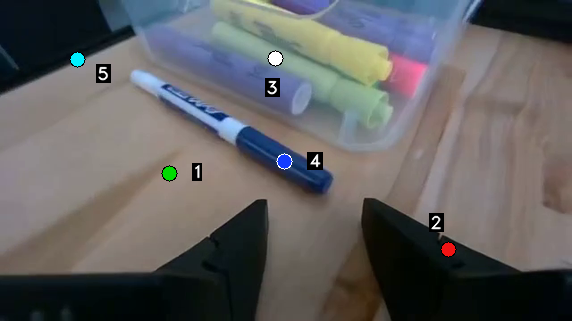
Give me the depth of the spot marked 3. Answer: 15.3 cm
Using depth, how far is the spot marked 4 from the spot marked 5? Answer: 16.1 cm
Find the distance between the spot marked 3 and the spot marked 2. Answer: 12.4 cm
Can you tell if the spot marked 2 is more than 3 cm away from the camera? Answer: yes
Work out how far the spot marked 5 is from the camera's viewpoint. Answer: 17.9 cm
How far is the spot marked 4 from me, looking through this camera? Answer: 11.2 cm
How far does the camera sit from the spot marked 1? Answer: 11.9 cm
